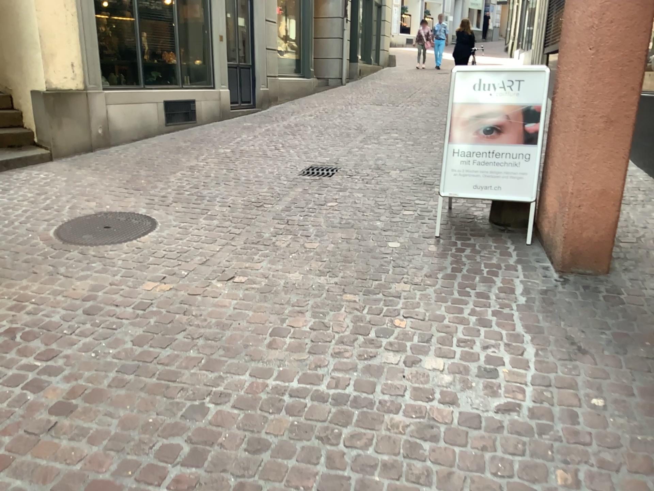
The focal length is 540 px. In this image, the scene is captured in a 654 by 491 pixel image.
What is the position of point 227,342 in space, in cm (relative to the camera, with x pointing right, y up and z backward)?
(-46, -47, -262)

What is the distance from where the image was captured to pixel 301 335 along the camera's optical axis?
8.72ft

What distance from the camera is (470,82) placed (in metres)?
3.67

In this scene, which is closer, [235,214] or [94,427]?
[94,427]

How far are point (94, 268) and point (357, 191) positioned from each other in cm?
238

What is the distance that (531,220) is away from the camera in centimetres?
368

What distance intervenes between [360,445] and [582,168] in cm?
205

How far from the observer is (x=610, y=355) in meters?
2.41

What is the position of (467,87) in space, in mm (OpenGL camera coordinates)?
(991, 1078, -3678)

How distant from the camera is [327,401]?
85.7 inches

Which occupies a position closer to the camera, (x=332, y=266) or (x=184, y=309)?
(x=184, y=309)

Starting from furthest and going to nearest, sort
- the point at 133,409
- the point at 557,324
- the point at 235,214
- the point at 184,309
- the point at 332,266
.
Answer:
the point at 235,214 > the point at 332,266 > the point at 184,309 > the point at 557,324 > the point at 133,409

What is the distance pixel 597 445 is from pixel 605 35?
2101 millimetres

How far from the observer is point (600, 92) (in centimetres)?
291

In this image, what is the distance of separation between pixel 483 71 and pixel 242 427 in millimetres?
2845

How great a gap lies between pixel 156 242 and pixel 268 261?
0.89 meters

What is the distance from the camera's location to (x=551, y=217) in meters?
3.19

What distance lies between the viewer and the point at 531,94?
355cm

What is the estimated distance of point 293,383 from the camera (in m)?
2.29

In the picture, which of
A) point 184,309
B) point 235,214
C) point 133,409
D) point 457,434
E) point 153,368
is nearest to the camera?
point 457,434

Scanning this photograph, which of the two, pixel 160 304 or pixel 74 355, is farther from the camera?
pixel 160 304

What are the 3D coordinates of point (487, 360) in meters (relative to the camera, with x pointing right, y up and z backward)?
(0.73, -0.51, -2.39)

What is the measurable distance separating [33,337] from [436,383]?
1.95 m
